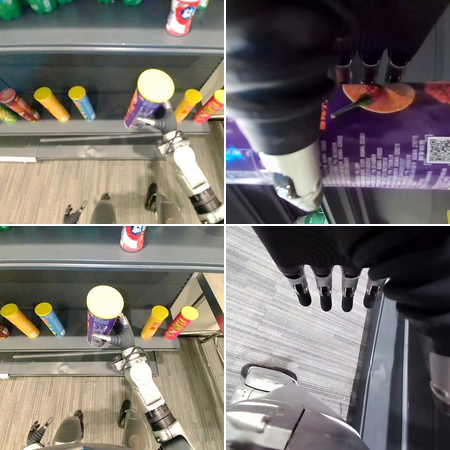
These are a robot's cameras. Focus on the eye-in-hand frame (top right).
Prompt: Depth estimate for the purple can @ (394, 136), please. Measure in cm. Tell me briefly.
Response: The depth is 7.8 cm.

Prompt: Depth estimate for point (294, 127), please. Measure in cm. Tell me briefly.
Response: The depth is 5.5 cm.

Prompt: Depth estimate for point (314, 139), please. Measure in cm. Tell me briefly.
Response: The depth is 6.5 cm.

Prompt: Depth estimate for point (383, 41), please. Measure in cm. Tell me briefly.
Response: The depth is 6.5 cm.

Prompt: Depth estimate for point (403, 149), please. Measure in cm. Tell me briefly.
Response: The depth is 7.7 cm.

